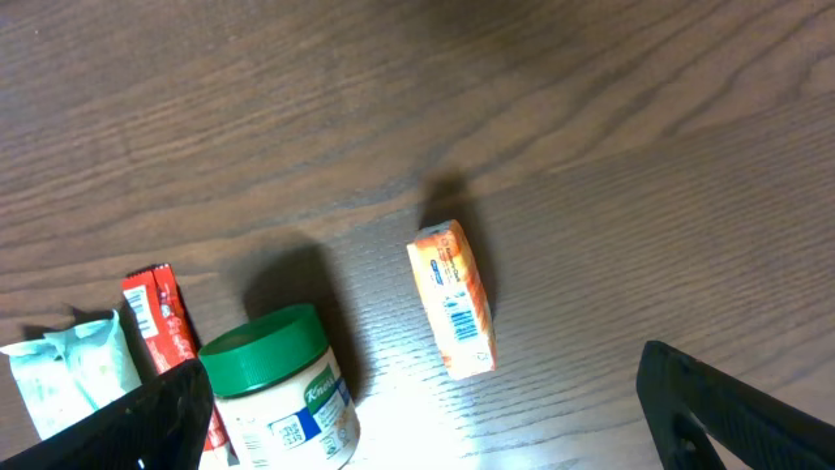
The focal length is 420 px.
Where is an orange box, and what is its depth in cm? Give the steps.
Location: (448, 280)
Edges: (426, 309), (483, 291)
Size in pixels = sqrt((483 - 426)^2 + (309 - 291)^2) = 60 px
Physical size ≈ 3.0 cm
Depth = focal length * physical size / size in pixels = 420 * 3.0 / 60 = 21.0 cm
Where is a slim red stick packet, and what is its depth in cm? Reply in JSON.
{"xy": [149, 286], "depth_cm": 26.8}
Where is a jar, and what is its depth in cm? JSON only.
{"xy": [282, 397], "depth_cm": 20.9}
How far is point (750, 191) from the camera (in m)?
0.243
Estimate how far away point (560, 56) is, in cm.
24.2
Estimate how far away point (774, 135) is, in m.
0.239
